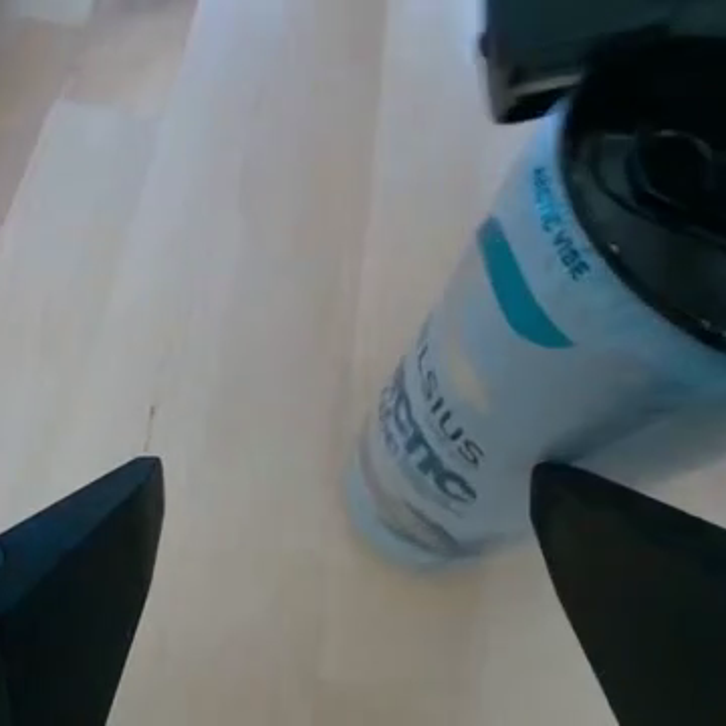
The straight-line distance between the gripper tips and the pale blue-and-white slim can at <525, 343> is 3.6 centimetres.
